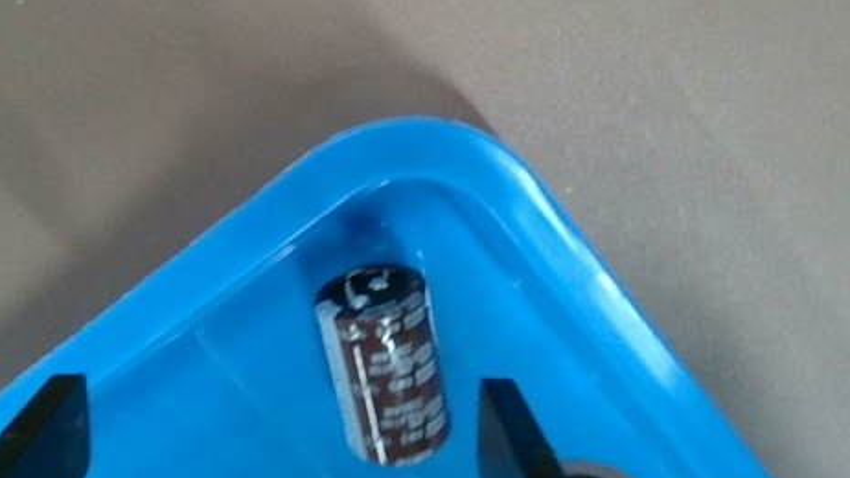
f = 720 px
**Question:** Guess the length of the dark brown cylindrical electrolytic capacitor.
Options: 5.1 cm | 10.7 cm
**Answer:** 5.1 cm

**Question:** I'm about to grab the dark brown cylindrical electrolytic capacitor. How wide is it?
**Answer:** 2.7 cm

**Question:** How far into the scene is the dark brown cylindrical electrolytic capacitor, counting from the camera?
Options: 33.2 cm | 17.6 cm
**Answer:** 17.6 cm

